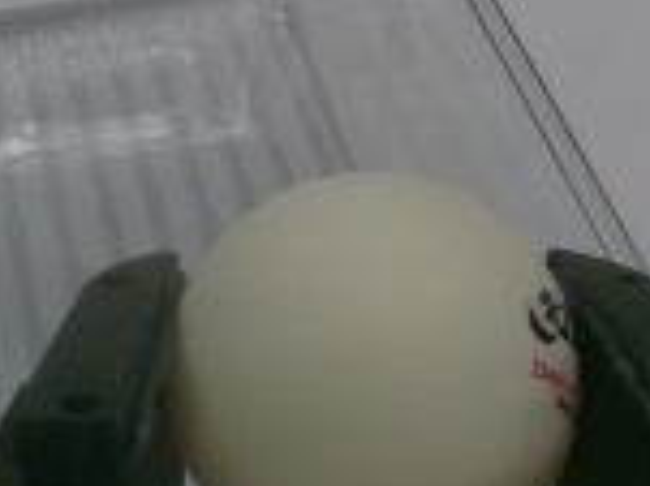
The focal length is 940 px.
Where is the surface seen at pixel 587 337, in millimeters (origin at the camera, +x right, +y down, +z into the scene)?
(21, 8, 76)

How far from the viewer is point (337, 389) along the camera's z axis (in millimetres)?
71

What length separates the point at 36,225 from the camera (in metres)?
0.202

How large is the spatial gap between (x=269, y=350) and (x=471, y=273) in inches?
0.66

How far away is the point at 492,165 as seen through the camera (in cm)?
22.3

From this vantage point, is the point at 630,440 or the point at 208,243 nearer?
the point at 630,440

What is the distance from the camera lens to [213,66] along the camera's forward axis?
23.0 centimetres

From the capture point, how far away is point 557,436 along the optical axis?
0.076m

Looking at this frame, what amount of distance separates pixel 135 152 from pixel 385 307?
6.05 inches

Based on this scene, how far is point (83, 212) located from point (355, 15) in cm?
8.9

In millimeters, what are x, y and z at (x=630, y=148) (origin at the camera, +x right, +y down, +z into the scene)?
(73, -23, 229)

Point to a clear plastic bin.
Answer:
(71, 79)

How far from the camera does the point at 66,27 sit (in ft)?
0.759

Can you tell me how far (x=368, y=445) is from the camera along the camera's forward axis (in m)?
0.072

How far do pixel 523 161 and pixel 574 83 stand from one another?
3.0 centimetres

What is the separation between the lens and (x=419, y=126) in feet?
0.744
